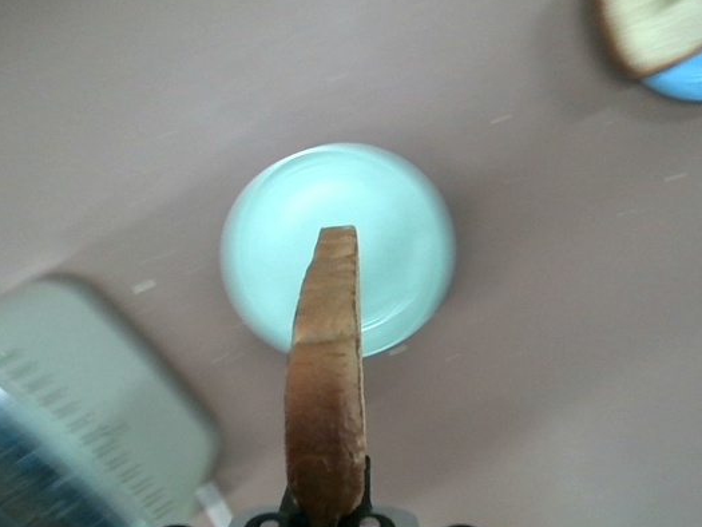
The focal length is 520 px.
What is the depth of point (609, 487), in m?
0.588
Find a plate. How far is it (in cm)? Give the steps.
Position in the image: (334, 185)
Endpoints: (223, 242), (454, 254)
Span in the image = √((454 - 223)² + (254 - 242)²) = 231 px
True span ≈ 21.6 cm
Depth = focal length · true span / span in the image = 520 · 21.6 / 231 = 48.6 cm
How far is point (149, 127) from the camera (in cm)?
45.1
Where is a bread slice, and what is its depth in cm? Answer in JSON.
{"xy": [655, 27], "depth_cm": 40.4}
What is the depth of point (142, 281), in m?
0.492
